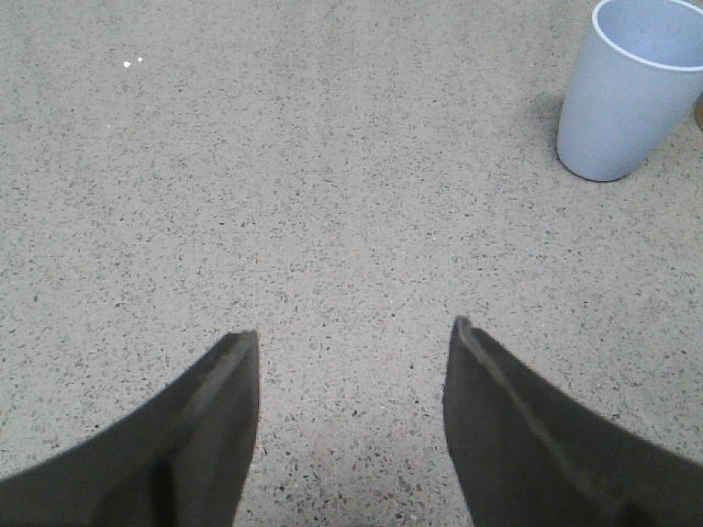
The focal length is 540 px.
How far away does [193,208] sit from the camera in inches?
14.31

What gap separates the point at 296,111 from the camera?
0.424 m

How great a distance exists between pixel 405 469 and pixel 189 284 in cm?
16.4

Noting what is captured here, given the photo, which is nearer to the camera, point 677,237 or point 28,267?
point 28,267

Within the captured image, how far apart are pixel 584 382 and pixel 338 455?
0.458ft

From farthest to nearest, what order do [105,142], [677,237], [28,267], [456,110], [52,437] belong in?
1. [456,110]
2. [105,142]
3. [677,237]
4. [28,267]
5. [52,437]

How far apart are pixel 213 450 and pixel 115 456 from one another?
2.1 centimetres

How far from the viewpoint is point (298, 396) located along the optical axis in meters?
0.289

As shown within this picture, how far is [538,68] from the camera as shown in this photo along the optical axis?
463 mm

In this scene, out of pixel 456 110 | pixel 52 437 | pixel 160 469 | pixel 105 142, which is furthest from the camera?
pixel 456 110

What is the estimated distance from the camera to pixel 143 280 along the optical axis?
32.9cm

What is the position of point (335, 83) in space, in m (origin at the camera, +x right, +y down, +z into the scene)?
(-0.014, -0.128, 0.446)

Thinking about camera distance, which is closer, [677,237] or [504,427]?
[504,427]

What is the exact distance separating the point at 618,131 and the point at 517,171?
73mm

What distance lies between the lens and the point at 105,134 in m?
0.404

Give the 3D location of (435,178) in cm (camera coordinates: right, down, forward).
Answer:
(5.9, -4.3, 38.5)

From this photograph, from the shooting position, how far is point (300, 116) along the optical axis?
421 mm

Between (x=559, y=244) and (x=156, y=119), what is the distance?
0.307m

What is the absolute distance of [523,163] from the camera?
39.5cm

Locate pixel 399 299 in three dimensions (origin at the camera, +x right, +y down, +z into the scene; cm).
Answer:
(2.8, 3.6, 32.5)

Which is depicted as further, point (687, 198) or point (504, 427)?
point (687, 198)

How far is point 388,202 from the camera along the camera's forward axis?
1.215ft

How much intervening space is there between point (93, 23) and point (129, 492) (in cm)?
52.1
